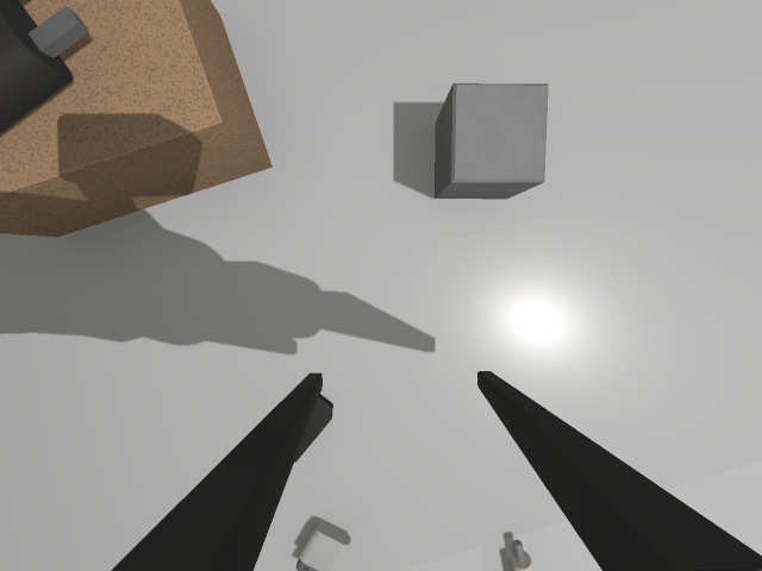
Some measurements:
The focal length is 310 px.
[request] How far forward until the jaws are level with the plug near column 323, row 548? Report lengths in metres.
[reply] about 0.02 m
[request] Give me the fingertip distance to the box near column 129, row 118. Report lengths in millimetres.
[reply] about 151 mm
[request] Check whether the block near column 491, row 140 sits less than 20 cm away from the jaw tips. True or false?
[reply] true
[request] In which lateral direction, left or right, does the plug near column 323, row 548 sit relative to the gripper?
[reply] left
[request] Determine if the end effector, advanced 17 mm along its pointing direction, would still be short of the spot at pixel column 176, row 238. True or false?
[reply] true
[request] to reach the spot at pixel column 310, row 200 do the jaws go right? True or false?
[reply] false
